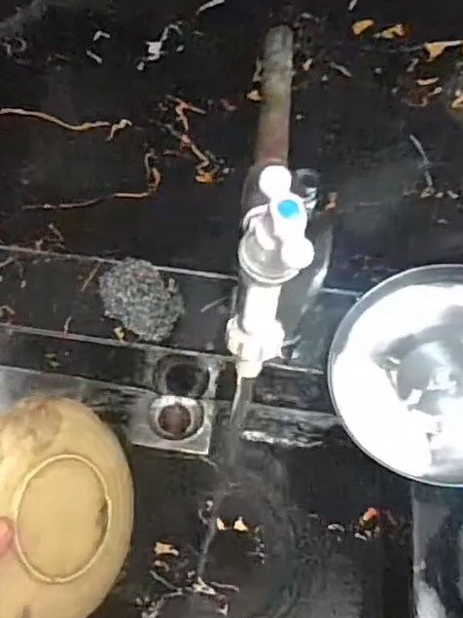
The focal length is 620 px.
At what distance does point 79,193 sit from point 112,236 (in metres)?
0.062

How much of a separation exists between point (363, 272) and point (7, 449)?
0.431 meters

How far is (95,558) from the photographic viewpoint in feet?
1.560

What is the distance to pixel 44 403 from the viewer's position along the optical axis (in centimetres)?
48.1

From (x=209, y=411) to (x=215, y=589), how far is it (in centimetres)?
21.9

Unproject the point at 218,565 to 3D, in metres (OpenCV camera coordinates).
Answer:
(-0.015, 0.280, 0.652)

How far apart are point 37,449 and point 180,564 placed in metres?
0.276

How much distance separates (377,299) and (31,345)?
41.2 centimetres

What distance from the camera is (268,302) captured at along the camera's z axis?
0.345m

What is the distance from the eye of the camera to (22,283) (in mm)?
704

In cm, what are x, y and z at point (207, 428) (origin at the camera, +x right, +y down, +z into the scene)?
(-3.2, 15.1, 76.2)

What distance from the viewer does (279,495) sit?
712 millimetres

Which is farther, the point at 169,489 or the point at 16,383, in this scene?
the point at 16,383

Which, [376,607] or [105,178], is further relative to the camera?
[105,178]

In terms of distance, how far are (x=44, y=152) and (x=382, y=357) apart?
0.434m

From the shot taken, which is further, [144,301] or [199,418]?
[199,418]

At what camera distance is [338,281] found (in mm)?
709

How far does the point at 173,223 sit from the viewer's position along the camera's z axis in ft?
2.418

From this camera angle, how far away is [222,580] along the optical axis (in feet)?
2.110

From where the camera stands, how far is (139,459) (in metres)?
0.710

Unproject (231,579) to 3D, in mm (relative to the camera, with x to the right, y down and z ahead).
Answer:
(-2, 292, 645)
